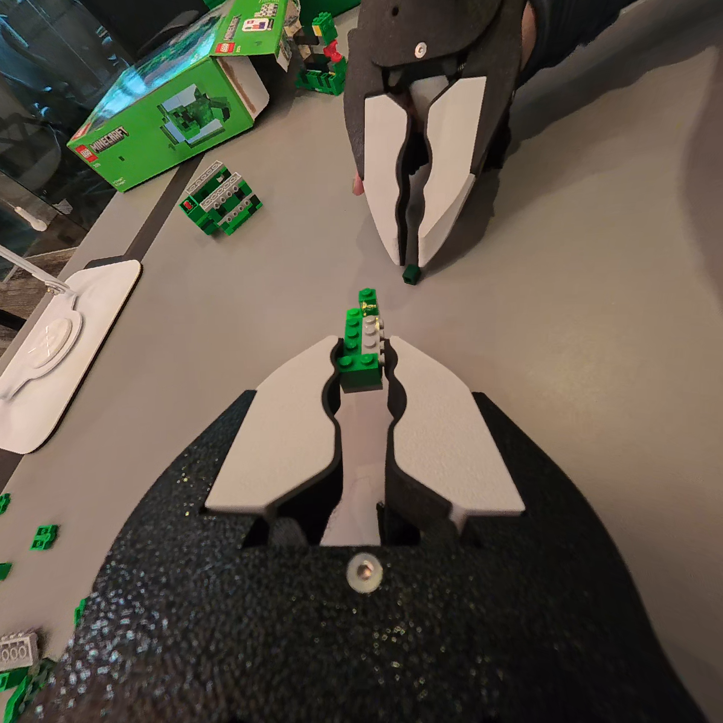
The estimated depth of the grey table near column 548, row 313 from the camera is 0.163 m.
From the look of it, the spot at pixel column 251, row 516 is 0.062 m from the camera.
From the camera's viewpoint, the farther of the spot at pixel column 201, row 263 and the green lego box near column 165, row 117 is the green lego box near column 165, row 117.
